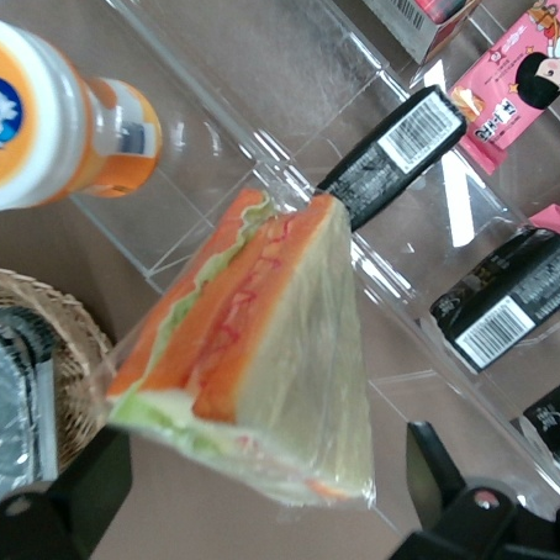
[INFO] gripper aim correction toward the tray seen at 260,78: left: 2 cm, then up: 16 cm
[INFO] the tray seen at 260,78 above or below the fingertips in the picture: above
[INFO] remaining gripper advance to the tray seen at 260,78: 21 cm
